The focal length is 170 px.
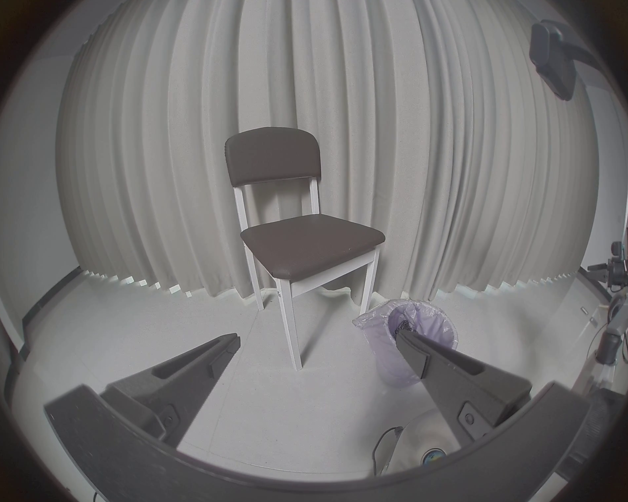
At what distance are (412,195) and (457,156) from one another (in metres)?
0.243

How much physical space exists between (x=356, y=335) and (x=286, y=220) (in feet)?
1.804

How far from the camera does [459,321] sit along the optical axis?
2.163 ft

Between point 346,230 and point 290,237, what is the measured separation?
0.177m

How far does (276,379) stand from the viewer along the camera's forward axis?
506 mm

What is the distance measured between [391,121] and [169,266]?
4.450ft

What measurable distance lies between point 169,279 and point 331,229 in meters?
1.077

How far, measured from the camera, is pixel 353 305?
0.826 meters

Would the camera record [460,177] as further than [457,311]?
No

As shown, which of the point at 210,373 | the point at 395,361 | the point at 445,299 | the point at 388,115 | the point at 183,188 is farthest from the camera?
the point at 445,299

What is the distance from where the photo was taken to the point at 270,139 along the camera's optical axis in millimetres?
547

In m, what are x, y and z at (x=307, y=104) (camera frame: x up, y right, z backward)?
(0.615, -0.027, -0.578)

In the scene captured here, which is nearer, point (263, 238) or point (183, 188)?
point (263, 238)

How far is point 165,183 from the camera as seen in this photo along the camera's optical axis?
2.037 feet

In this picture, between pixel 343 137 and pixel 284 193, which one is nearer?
pixel 343 137

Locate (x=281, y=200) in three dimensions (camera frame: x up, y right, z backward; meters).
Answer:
(0.222, -0.142, -0.724)

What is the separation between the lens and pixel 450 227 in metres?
0.623

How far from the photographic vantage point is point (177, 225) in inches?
28.62

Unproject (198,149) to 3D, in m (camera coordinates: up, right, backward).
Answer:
(0.437, -0.494, -0.578)

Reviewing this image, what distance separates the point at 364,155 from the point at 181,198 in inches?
31.37

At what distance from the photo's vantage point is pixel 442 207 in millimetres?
579

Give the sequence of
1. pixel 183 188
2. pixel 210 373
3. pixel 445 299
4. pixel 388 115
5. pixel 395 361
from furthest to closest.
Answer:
pixel 445 299
pixel 183 188
pixel 388 115
pixel 395 361
pixel 210 373

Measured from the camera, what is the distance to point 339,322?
0.732 m
